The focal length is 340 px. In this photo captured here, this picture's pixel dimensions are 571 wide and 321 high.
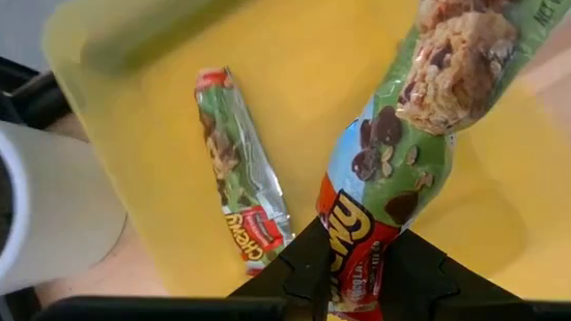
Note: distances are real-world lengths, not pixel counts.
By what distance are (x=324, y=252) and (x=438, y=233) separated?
160 millimetres

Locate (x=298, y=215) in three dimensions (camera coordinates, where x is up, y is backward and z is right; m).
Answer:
(-0.037, -0.222, 0.009)

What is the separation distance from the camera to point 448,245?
8.09 inches

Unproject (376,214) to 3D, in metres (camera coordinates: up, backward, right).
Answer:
(-0.012, -0.075, 0.021)

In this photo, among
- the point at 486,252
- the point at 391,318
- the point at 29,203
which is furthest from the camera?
the point at 486,252

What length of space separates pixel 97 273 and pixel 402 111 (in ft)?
0.812

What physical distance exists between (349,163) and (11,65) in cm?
29.4

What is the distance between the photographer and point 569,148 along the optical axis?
0.661ft

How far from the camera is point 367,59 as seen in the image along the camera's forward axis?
22.7 centimetres

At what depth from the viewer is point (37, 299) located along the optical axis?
9.73 inches

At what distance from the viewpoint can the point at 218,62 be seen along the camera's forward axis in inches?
9.56

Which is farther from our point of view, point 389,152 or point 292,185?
point 292,185

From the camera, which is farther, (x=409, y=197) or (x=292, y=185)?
(x=292, y=185)

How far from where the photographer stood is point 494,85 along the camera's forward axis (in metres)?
0.067

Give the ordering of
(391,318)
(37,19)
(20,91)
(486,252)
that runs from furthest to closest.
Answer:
(37,19)
(20,91)
(486,252)
(391,318)

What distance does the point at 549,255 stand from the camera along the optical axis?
7.72 inches

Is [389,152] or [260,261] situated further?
[260,261]

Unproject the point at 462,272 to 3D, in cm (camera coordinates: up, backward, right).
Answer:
(-2.2, -6.4, 3.5)

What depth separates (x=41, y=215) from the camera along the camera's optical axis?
0.564 feet

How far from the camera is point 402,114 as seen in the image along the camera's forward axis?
0.238 feet

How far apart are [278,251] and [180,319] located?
173 mm

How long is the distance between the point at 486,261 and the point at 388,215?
0.560ft

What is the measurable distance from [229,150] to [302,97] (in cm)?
6.2
